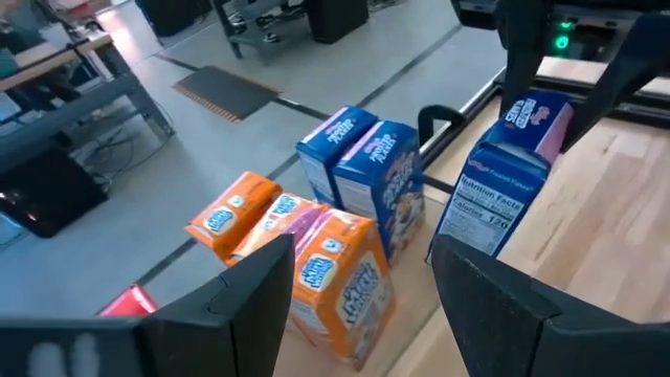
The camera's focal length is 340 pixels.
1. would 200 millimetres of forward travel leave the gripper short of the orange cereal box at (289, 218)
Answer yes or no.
no
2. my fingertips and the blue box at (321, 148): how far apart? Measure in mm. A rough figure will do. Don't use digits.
one hundred ninety-eight millimetres
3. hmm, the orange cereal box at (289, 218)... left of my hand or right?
left
